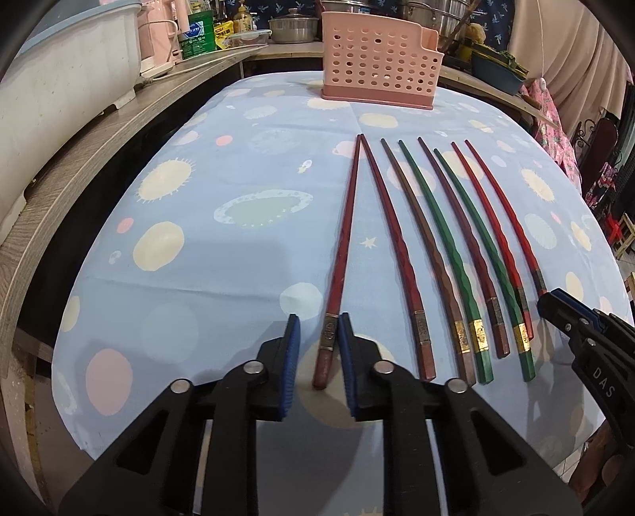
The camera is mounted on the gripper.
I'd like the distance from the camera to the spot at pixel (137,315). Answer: Depth: 125 mm.
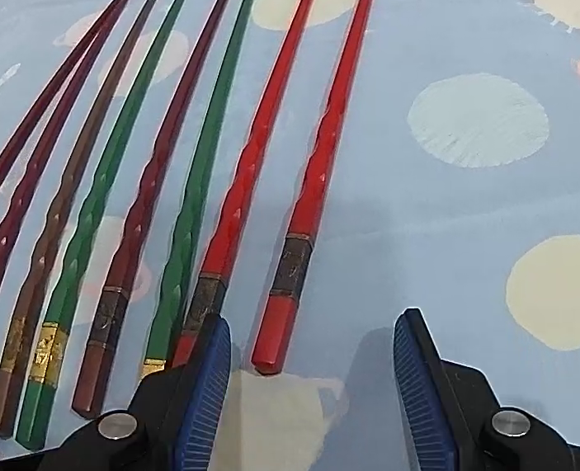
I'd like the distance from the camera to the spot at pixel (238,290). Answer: Depth: 146 mm.
